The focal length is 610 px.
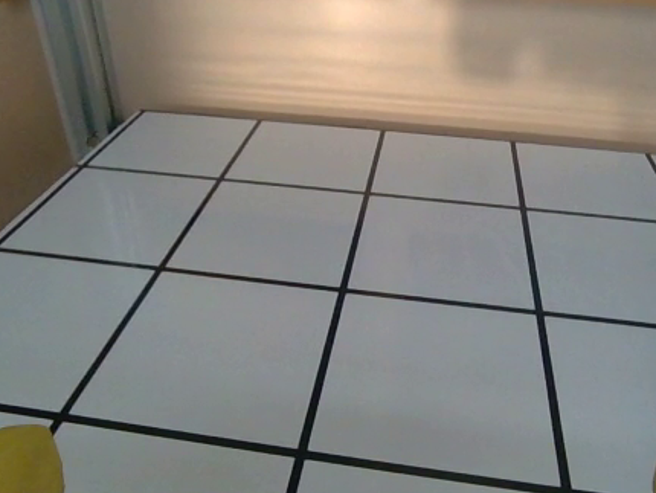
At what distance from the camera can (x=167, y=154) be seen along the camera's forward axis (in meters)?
0.440

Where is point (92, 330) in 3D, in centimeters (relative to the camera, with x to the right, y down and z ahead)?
(-11.2, 4.0, 29.0)

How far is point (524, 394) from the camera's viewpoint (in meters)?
0.257

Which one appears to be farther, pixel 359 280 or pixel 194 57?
pixel 194 57

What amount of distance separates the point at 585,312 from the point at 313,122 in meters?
0.283

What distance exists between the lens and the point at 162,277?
0.324m

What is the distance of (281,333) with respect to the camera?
0.288 m

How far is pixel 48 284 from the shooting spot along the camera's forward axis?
0.318 metres

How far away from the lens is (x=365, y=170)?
42.1cm

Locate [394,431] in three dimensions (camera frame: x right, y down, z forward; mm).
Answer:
(27, 74, 242)

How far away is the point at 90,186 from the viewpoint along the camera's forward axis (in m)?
0.402

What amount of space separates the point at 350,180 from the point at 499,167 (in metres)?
0.109

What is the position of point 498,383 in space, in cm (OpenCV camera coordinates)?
(7.4, 6.0, 26.2)

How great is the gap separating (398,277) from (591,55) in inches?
9.79

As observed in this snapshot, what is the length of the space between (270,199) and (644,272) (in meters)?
0.225

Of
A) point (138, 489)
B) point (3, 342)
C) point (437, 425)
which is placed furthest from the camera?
point (3, 342)

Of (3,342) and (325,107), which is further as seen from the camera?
(325,107)

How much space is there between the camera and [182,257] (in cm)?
33.8

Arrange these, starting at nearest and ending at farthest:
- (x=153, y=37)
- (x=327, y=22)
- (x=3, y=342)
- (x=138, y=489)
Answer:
(x=138, y=489) < (x=3, y=342) < (x=327, y=22) < (x=153, y=37)

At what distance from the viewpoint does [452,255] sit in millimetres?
339

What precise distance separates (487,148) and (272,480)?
30.8 cm

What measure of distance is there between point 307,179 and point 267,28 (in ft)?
0.467
